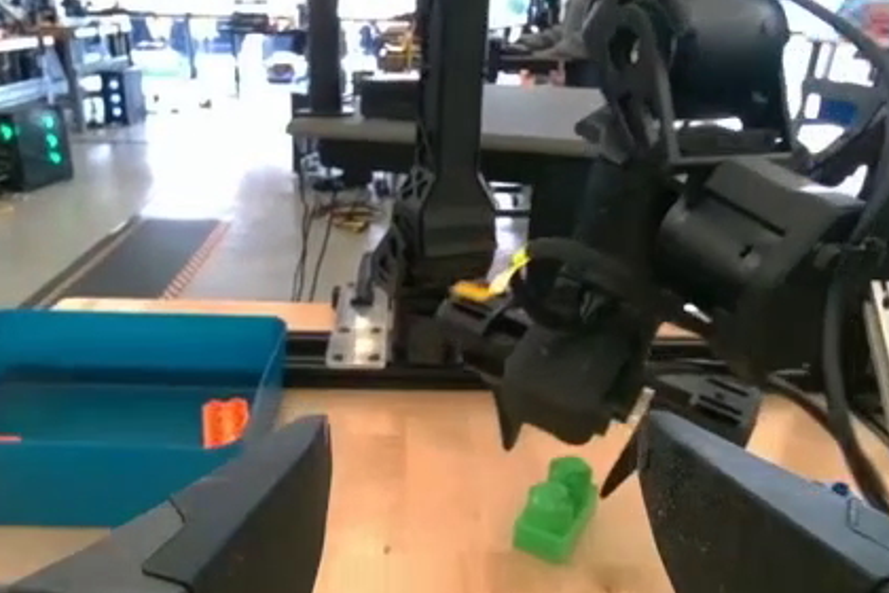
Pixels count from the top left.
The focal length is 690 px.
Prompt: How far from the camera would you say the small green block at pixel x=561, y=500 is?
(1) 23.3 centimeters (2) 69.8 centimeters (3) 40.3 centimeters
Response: 3

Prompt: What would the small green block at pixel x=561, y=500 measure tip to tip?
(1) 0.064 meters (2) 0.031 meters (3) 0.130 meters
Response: 1

